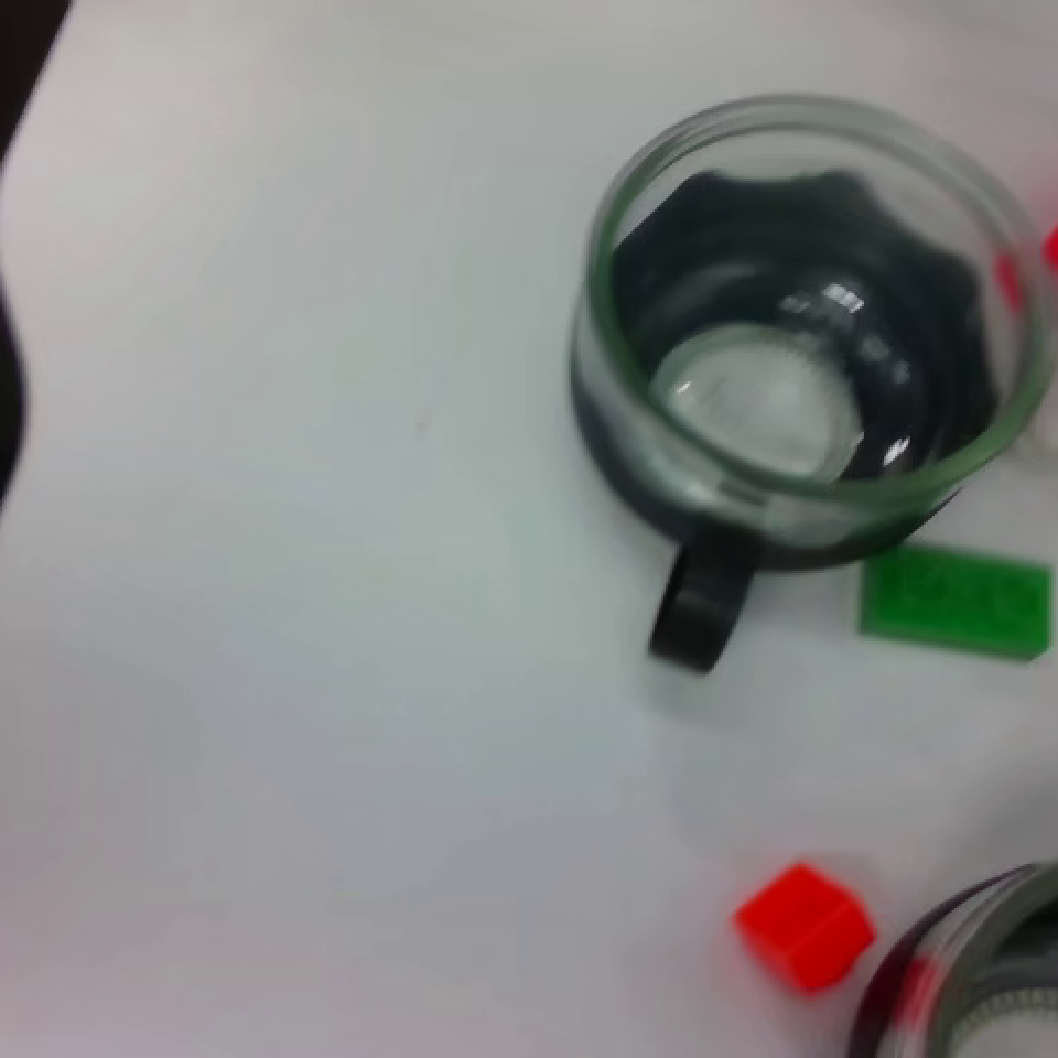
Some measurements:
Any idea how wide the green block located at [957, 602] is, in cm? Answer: 1.9cm.
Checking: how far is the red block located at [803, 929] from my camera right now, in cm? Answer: 22.4cm.
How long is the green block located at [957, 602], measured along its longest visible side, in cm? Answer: 3.5cm.
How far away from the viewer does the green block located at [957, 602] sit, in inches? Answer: 9.9in.
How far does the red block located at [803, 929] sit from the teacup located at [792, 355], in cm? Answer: 11.1cm.
